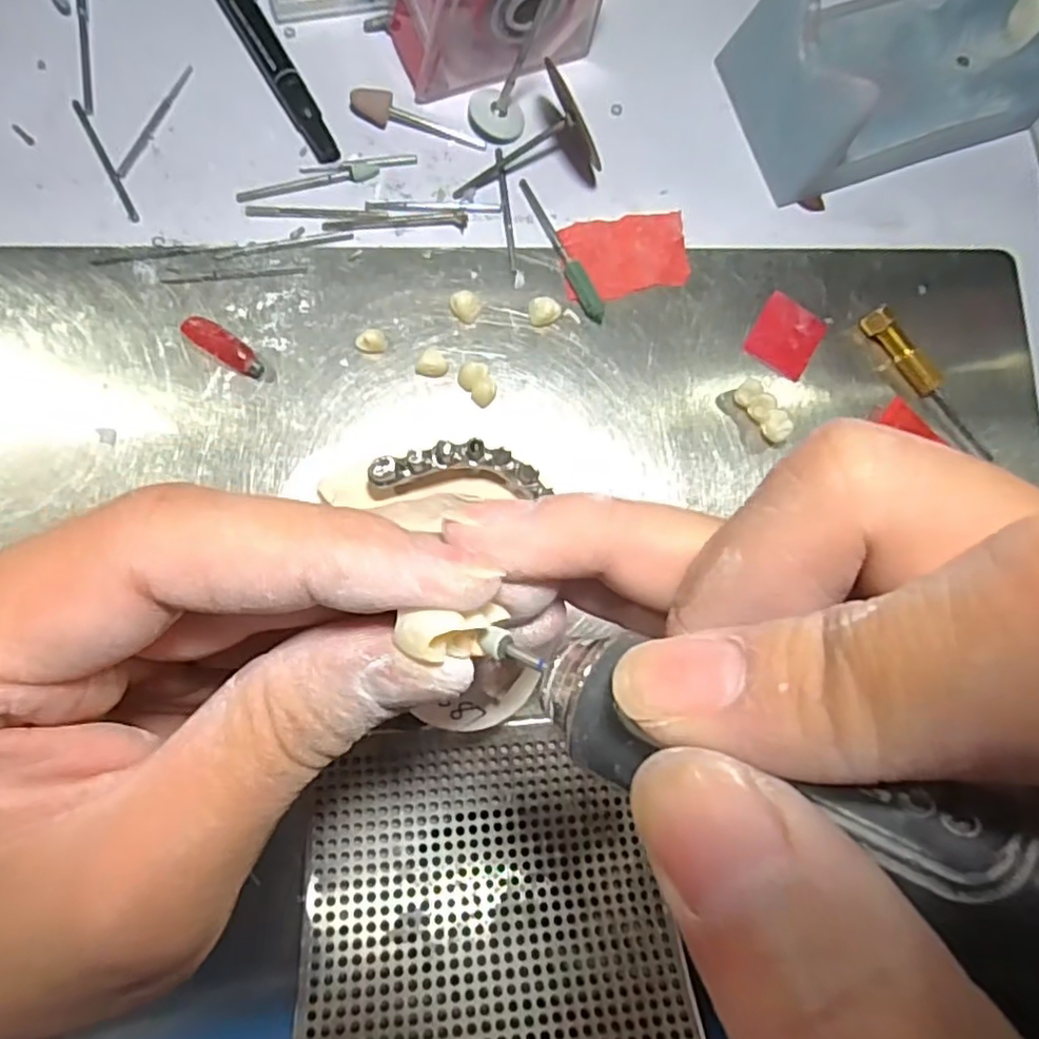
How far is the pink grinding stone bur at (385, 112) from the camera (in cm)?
23.1
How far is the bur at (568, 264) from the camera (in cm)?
23.0
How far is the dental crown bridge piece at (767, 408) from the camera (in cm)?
22.9
